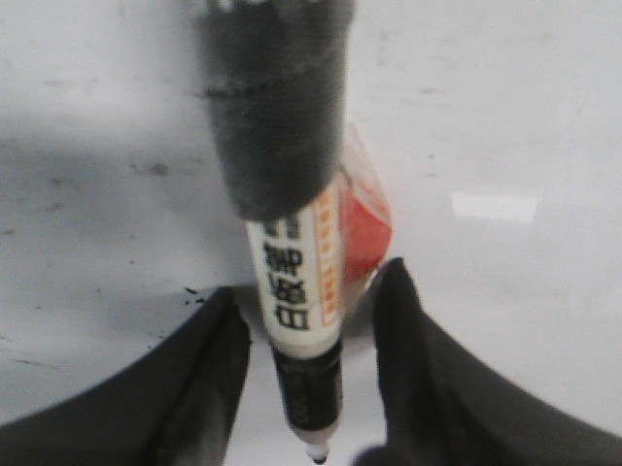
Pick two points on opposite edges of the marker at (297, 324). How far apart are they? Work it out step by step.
Actual size ~ 1.5 cm
Edge pixels: (265, 327), (341, 322)
Apparent size = sqrt((341 - 265)**2 + (327 - 322)**2) = 76 px
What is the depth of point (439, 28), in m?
0.08
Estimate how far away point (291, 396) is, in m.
0.11
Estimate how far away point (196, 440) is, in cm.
7.9
